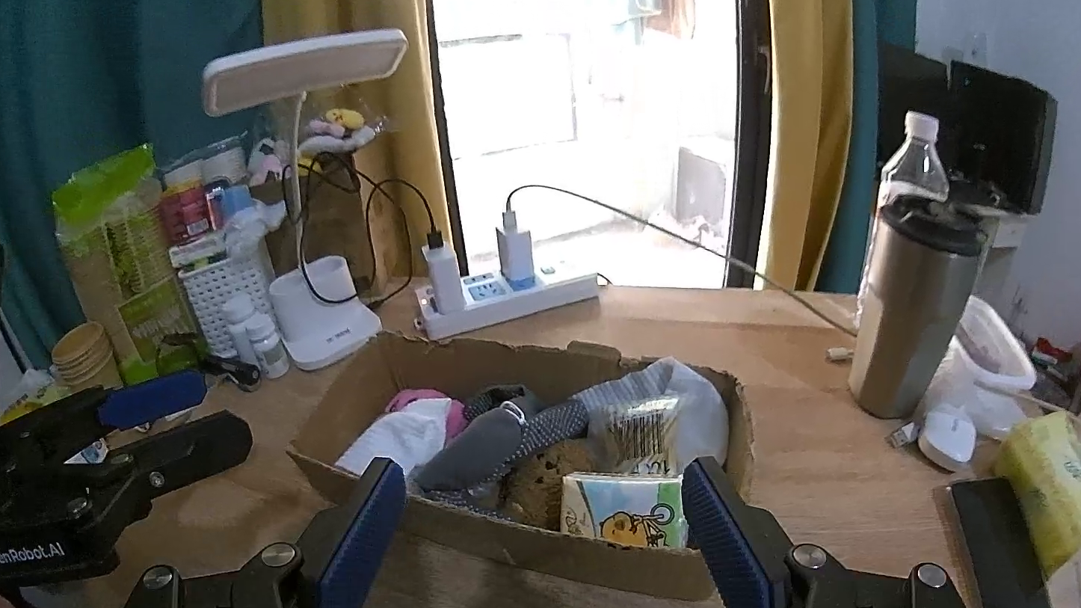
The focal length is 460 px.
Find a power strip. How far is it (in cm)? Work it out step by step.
Pixel: (493, 300)
Edges: (420, 315), (596, 275)
Size in the image = √((596 − 420)² + (315 − 275)²) = 180 px
Real size ≈ 18.9 cm
Distance = focal length × real size / size in the image = 460 × 18.9 / 180 = 48.3 cm
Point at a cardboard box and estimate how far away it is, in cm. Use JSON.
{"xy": [393, 364], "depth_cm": 35.0}
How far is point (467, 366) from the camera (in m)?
0.328
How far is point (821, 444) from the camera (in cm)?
29.1
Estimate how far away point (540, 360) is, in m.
0.308
